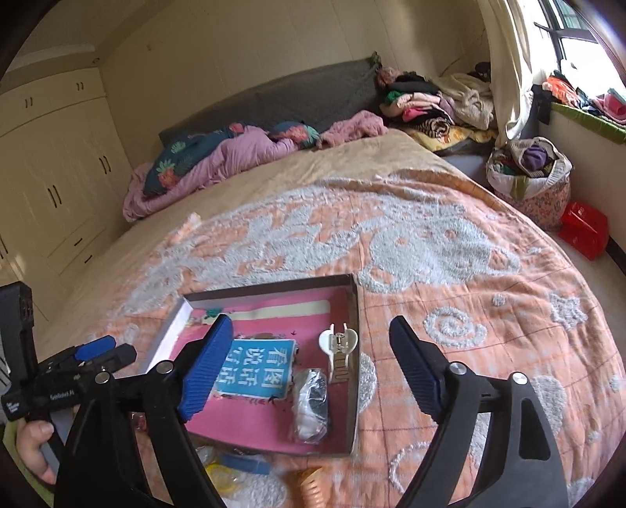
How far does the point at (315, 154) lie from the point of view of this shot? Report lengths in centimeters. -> The depth is 120 cm.
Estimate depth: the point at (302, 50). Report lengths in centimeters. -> I'd estimate 150 cm.
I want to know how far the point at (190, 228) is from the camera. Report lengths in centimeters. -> Depth: 77 cm.
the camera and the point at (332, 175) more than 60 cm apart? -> Yes
